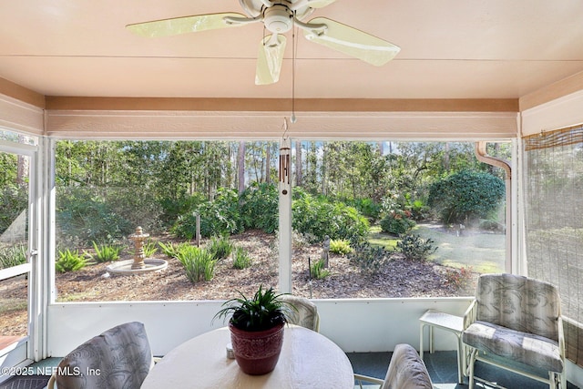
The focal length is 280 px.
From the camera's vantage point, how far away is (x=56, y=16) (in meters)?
1.50

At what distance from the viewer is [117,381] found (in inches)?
55.3

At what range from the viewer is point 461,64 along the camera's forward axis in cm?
203

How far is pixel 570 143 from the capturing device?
7.40 ft

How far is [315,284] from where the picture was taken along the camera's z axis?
9.39ft

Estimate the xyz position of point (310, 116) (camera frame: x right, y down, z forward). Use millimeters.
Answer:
(184, -770, 2756)

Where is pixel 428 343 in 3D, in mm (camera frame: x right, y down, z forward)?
(1341, 1461, 2740)

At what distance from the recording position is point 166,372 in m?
1.36

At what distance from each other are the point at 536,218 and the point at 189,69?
3212mm

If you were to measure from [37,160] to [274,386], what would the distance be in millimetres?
2914

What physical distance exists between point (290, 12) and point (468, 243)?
289cm

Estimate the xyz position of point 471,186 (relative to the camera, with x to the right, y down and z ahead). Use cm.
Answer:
(187, -9, 292)

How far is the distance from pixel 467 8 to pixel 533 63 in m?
1.03

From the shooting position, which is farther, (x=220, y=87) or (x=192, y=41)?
(x=220, y=87)

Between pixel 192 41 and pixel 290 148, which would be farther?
pixel 290 148

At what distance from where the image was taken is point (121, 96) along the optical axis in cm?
267

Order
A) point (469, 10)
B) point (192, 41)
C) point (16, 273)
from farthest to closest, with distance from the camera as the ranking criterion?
point (16, 273) → point (192, 41) → point (469, 10)

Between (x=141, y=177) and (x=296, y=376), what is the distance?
2.38 meters

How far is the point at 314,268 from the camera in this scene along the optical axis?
2.88m

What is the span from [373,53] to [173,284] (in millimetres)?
2691

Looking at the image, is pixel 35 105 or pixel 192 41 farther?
pixel 35 105

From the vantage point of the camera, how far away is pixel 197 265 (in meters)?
2.85

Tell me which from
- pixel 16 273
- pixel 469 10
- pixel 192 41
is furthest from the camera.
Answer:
pixel 16 273
